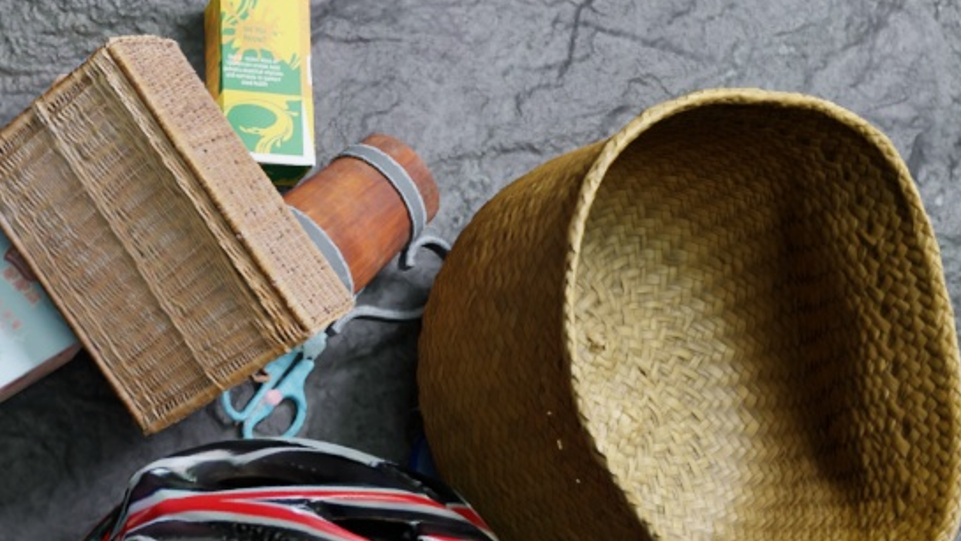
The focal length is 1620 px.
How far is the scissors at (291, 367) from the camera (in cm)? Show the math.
Edge pixels: (215, 407), (351, 320)
True size across the view ≈ 10.0 cm
Size in the image = √((351 - 215)² + (407 - 320)²) = 161 px
Distance from the camera = focal length × true size / size in the image = 1620 × 10.0 / 161 = 100.6 cm
